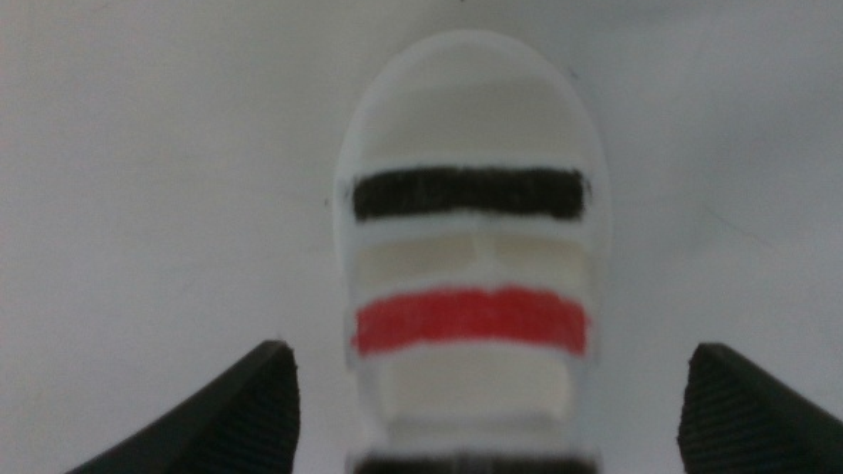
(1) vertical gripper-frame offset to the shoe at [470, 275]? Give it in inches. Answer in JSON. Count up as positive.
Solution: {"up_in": 1.1}
